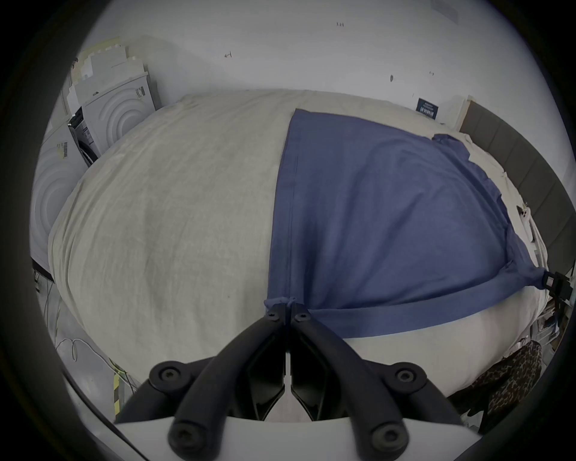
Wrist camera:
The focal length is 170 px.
nearer to lens (pixel (x=175, y=154) / pixel (x=143, y=200)): pixel (x=143, y=200)
nearer to lens (pixel (x=408, y=155) / pixel (x=250, y=206)): pixel (x=250, y=206)
nearer to lens (pixel (x=263, y=144) / pixel (x=250, y=260)): pixel (x=250, y=260)
range to pixel (x=414, y=210): 18.4 cm
